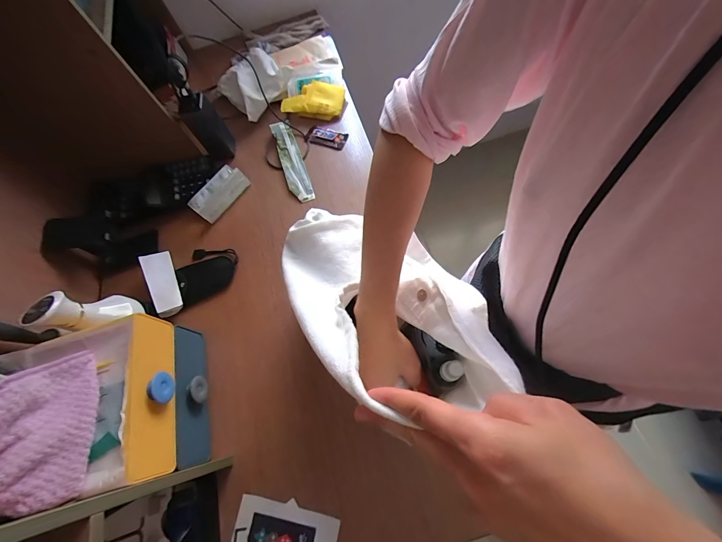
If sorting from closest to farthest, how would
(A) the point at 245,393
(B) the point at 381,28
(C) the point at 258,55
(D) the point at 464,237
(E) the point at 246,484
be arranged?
(E) the point at 246,484 < (A) the point at 245,393 < (C) the point at 258,55 < (B) the point at 381,28 < (D) the point at 464,237

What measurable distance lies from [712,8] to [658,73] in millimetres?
25

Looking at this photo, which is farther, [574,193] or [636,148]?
[574,193]

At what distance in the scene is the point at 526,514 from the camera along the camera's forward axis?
0.139m

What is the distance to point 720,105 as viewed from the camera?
13.4 cm

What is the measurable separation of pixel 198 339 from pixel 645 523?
21.26 inches

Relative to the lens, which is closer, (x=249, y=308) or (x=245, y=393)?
(x=245, y=393)

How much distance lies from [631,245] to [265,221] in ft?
1.840

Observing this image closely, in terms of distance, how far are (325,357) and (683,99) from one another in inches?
9.95

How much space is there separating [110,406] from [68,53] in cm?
52.8

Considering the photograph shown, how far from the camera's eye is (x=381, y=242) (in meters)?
0.317

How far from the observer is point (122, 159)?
27.78 inches

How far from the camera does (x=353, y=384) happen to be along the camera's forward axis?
0.214m

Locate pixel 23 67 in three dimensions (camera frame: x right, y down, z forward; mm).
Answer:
(-546, -329, 508)

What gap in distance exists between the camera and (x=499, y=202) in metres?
1.670

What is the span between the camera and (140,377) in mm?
388

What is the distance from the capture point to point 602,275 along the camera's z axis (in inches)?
9.02

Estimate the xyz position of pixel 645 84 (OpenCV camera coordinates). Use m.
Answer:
(0.140, -0.092, 0.155)

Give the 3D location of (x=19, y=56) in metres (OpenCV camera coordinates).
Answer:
(-0.535, -0.335, 0.492)

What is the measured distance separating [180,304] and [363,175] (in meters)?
0.419

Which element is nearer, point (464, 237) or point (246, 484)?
point (246, 484)

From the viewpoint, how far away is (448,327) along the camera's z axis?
295mm

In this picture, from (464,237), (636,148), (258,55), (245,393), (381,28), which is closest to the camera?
(636,148)
